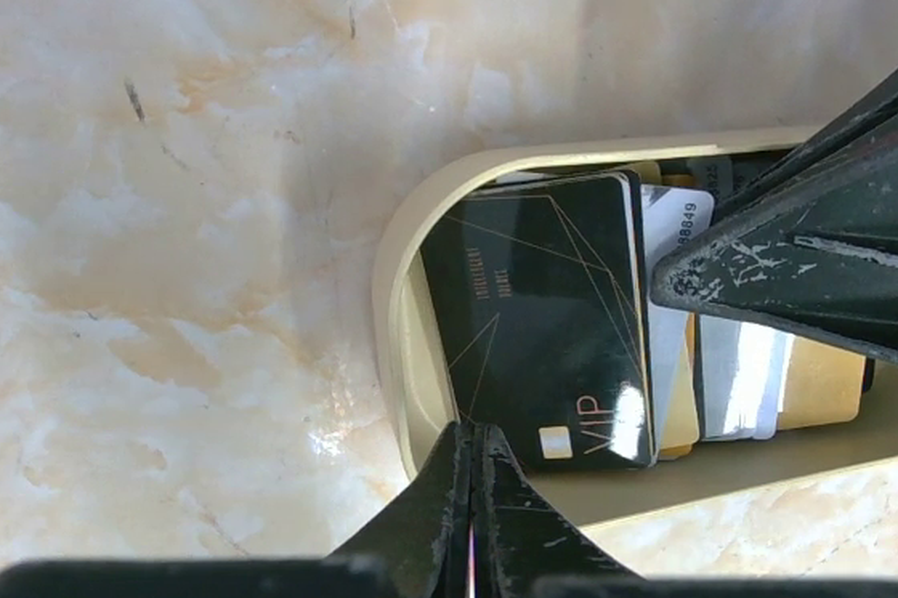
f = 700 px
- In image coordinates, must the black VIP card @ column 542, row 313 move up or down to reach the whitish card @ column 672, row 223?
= up
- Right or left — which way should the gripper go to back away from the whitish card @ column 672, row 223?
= left
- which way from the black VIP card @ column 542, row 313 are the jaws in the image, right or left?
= left
